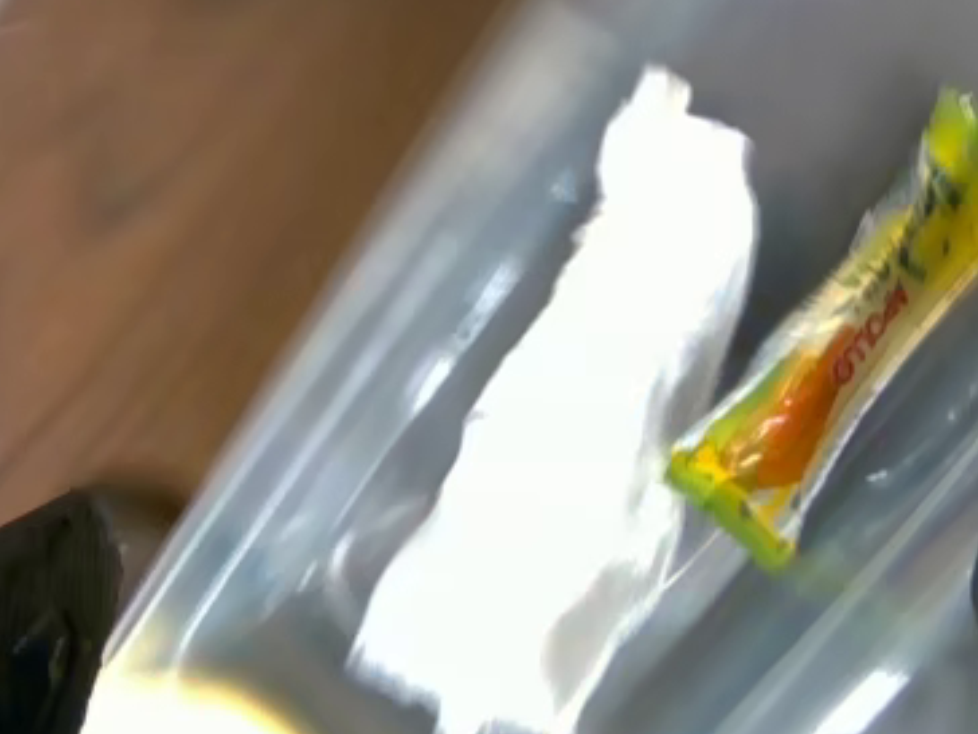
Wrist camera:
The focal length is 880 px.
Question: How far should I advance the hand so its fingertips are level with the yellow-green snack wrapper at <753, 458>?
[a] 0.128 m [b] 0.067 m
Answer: [a] 0.128 m

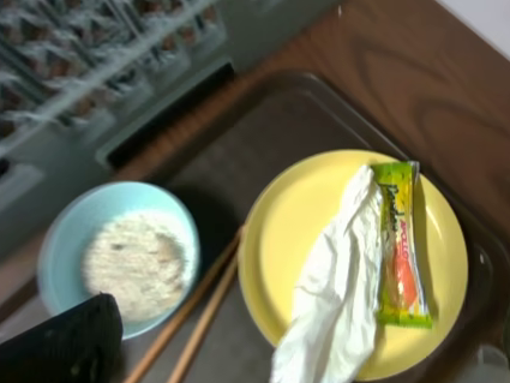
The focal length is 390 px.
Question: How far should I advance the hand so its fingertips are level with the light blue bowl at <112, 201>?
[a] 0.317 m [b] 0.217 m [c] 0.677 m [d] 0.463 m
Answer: [b] 0.217 m

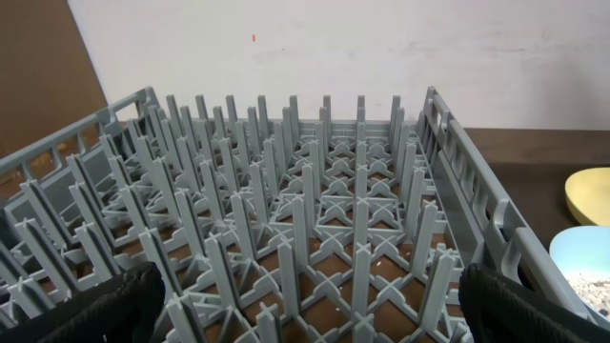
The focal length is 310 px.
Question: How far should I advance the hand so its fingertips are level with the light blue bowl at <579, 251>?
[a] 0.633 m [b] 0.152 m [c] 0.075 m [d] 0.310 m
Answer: [b] 0.152 m

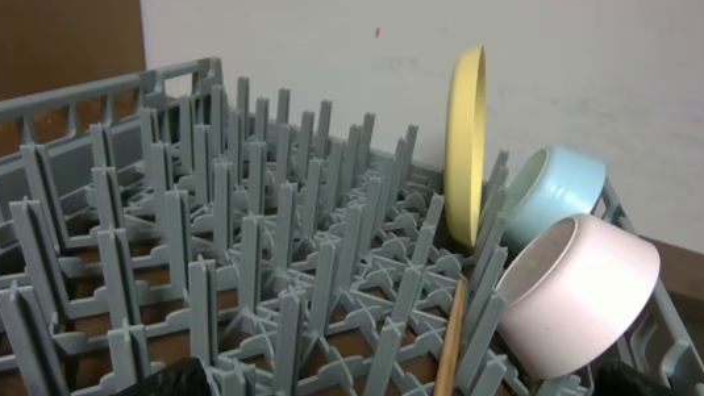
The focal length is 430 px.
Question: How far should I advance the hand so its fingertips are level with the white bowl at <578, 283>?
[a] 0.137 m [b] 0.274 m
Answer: [a] 0.137 m

